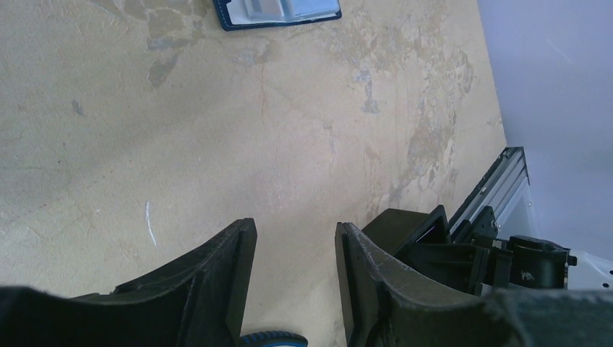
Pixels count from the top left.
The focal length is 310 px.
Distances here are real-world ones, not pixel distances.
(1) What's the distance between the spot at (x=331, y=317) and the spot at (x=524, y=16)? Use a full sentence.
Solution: The spot at (x=331, y=317) and the spot at (x=524, y=16) are 60.9 cm apart.
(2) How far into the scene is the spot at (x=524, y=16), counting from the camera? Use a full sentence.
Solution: The depth of the spot at (x=524, y=16) is 55.5 cm.
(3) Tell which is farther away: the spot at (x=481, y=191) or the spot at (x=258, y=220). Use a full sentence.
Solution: Out of the spot at (x=481, y=191) and the spot at (x=258, y=220), the one further from the camera is the spot at (x=481, y=191).
